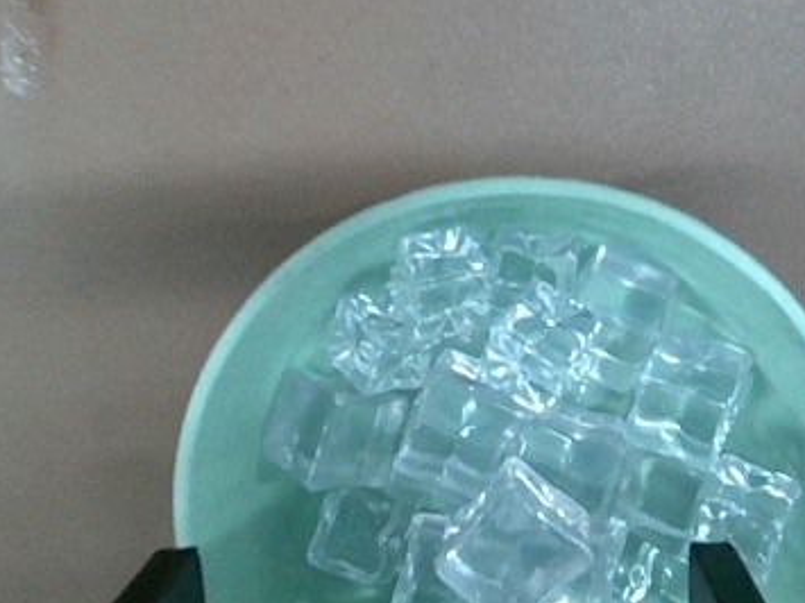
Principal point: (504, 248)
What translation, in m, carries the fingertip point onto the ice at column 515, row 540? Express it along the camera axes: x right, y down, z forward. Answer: (0.014, 0.007, 0.036)
